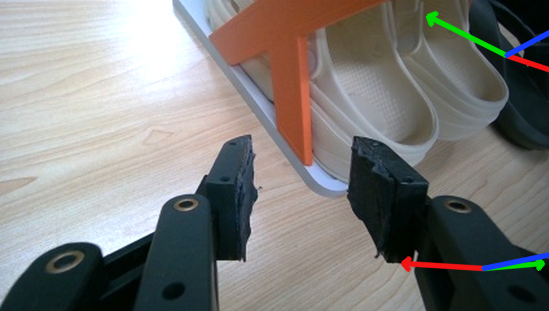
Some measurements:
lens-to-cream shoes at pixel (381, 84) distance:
22.6 cm.
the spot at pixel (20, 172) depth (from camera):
16.5 cm.
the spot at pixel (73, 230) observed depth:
15.8 cm.
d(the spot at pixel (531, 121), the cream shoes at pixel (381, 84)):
21.2 cm.
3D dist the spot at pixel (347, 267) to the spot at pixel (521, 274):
15.2 cm.
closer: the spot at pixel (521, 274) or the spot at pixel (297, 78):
The spot at pixel (521, 274).
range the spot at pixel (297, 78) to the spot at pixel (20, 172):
17.6 cm.
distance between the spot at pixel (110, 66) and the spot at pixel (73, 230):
12.9 cm.
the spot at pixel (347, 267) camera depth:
19.3 cm.
